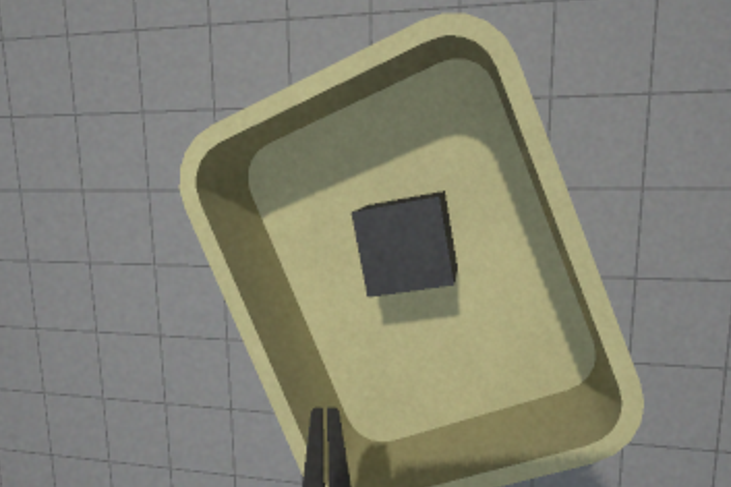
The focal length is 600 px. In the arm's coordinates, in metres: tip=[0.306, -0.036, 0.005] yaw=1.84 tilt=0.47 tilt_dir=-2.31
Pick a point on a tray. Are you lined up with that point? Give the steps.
Tray: at (431, 355)
Where the gripper would land: (374, 336)
Gap right in the picture ≈ 0.016 m
Gap up in the picture ≈ -0.005 m
Picture right, in the arm's axes = (cos(yaw), sin(yaw)) = (cos(1.84), sin(1.84)) = (-0.266, 0.964)
Picture up, in the arm's axes = (-sin(yaw), cos(yaw)) = (-0.964, -0.266)
Move = gap right · picture right + gap up · picture up = 0.016 · (-0.266, 0.964) + (-0.005) · (-0.964, -0.266) = (0.001, 0.017) m
Goal = tip + move = (0.306, -0.036) + (0.001, 0.017) = (0.307, -0.019) m
Distance to move = √(0.001² + 0.017²) = 0.017 m
Lined up (within 0.02 m)? 0.017 < 0.02, so yes
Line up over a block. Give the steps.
Block: at (406, 245)
Where the gripper would land: (374, 336)
Gap right in the picture ≈ 0.012 m
Gap up in the picture ≈ 0.030 m
Picture right, in the arm's axes = (cos(yaw), sin(yaw)) = (cos(1.84), sin(1.84)) = (-0.266, 0.964)
Picture up, in the arm's axes = (-sin(yaw), cos(yaw)) = (-0.964, -0.266)
Move = gap right · picture right + gap up · picture up = 0.012 · (-0.266, 0.964) + 0.030 · (-0.964, -0.266) = (-0.032, 0.004) m
Goal = tip + move = (0.306, -0.036) + (-0.032, 0.004) = (0.274, -0.032) m
Distance to move = √((-0.032)² + 0.004²) = 0.032 m
Already lined up (within 0.02 m)? 0.032 ≥ 0.02, so no
